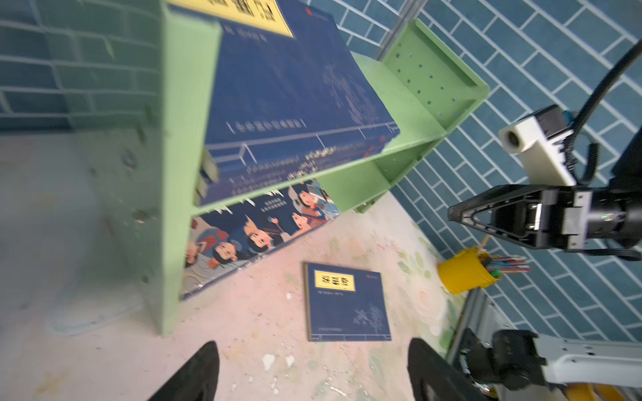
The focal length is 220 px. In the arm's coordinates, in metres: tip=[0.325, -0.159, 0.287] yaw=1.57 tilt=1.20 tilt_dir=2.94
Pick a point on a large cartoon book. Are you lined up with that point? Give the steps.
Large cartoon book: at (237, 234)
Spot straight below the gripper: (206, 395)
Offset right in the image ≈ -0.025 m (as if seen from straight overhead; perspective puts the point's pixel right of the landing spot)
Offset up in the image ≈ 0.123 m
Image right, in the arm's axes = (cos(yaw), sin(yaw)) = (cos(1.57), sin(1.57)) = (0.001, 1.000)
Image up, in the arm's axes = (-sin(yaw), cos(yaw)) = (-1.000, 0.001)
Move = offset right · image right + offset up · image up = -0.025 · (0.001, 1.000) + 0.123 · (-1.000, 0.001) = (-0.123, -0.025) m
New position = tip + move = (0.325, -0.159) + (-0.123, -0.025) = (0.202, -0.184) m
Distance to move = √((-0.123)² + (-0.025)²) = 0.126 m
Lined up (within 0.02 m)? 0.126 ≥ 0.02, so no
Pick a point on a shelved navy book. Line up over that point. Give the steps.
Shelved navy book: at (299, 116)
Spot straight below the gripper: (206, 395)
Offset right in the image ≈ -0.024 m (as if seen from straight overhead; perspective puts the point's pixel right of the landing spot)
Offset up in the image ≈ 0.105 m
Image right, in the arm's axes = (cos(yaw), sin(yaw)) = (cos(1.57), sin(1.57)) = (0.001, 1.000)
Image up, in the arm's axes = (-sin(yaw), cos(yaw)) = (-1.000, 0.001)
Move = offset right · image right + offset up · image up = -0.024 · (0.001, 1.000) + 0.105 · (-1.000, 0.001) = (-0.105, -0.024) m
New position = tip + move = (0.325, -0.159) + (-0.105, -0.024) = (0.220, -0.183) m
Distance to move = √((-0.105)² + (-0.024)²) = 0.108 m
Already lined up (within 0.02 m)? 0.108 ≥ 0.02, so no
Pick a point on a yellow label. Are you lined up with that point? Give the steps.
Yellow label: at (326, 280)
Spot straight below the gripper: (206, 395)
Offset right in the image ≈ 0.175 m
Offset up in the image ≈ 0.174 m
Image right, in the arm's axes = (cos(yaw), sin(yaw)) = (cos(1.57), sin(1.57)) = (0.001, 1.000)
Image up, in the arm's axes = (-sin(yaw), cos(yaw)) = (-1.000, 0.001)
Move = offset right · image right + offset up · image up = 0.175 · (0.001, 1.000) + 0.174 · (-1.000, 0.001) = (-0.174, 0.175) m
New position = tip + move = (0.325, -0.159) + (-0.174, 0.175) = (0.151, 0.016) m
Distance to move = √((-0.174)² + 0.175²) = 0.247 m
Lined up (within 0.02 m)? 0.247 ≥ 0.02, so no
